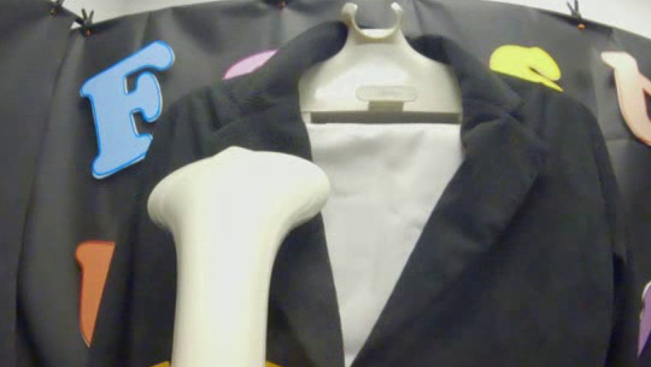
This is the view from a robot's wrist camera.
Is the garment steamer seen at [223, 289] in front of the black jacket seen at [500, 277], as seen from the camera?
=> yes
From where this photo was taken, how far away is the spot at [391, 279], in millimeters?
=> 237 mm
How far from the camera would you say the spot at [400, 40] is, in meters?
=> 0.341 m
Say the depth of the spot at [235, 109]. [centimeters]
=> 27.7 cm
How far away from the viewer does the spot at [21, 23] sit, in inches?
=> 25.8 in
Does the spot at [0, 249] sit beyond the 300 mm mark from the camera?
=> yes
